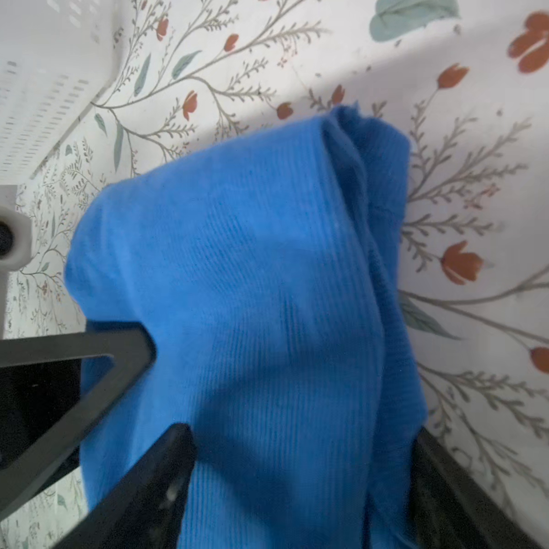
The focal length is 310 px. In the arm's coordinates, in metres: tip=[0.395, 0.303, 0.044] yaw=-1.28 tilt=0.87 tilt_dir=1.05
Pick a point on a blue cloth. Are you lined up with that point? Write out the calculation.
Blue cloth: at (240, 248)
Spot straight below the gripper: (294, 442)
Gap right in the picture ≈ -0.013 m
Gap up in the picture ≈ 0.057 m
Picture right, in the arm's axes = (cos(yaw), sin(yaw)) = (cos(-1.28), sin(-1.28)) = (0.287, -0.958)
Picture up, in the arm's axes = (-sin(yaw), cos(yaw)) = (0.958, 0.287)
Move = gap right * picture right + gap up * picture up = -0.013 * (0.287, -0.958) + 0.057 * (0.958, 0.287) = (0.051, 0.029) m
New position = tip + move = (0.395, 0.303) + (0.051, 0.029) = (0.446, 0.332) m
Length of the move = sqrt(0.051^2 + 0.029^2) = 0.059 m
Lined up (within 0.02 m)? 0.059 >= 0.02, so no
